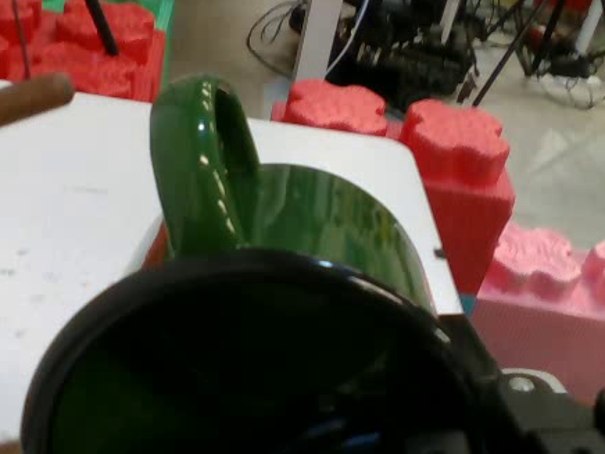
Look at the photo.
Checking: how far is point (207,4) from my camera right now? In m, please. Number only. 2.66
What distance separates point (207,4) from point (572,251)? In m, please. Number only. 1.78
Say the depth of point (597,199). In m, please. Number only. 2.13
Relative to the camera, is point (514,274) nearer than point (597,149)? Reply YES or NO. YES
